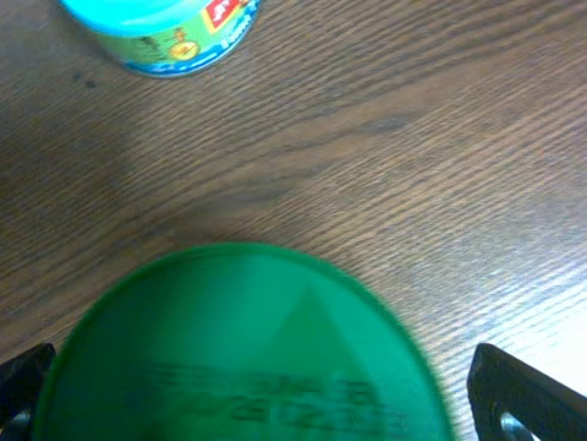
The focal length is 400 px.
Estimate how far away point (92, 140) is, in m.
0.17
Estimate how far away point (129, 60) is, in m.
0.15
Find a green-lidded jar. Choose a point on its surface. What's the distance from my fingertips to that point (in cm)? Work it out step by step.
Where the fingertips would meet: at (265, 365), depth ≈ 9.5 cm
Green-lidded jar: at (239, 344), depth ≈ 6.0 cm
Ahead = object depth - fingertip depth = 6.0 - 9.5 = -3.5 cm
Right of the fingertips ≈ -0.4 cm
Down from the fingertips ≈ -1.6 cm
Total distance = √(ahead² + right² + down²) = √((-3.5)² + (-0.4)² + (-1.6)²) = 3.9 cm
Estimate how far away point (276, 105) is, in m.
0.15
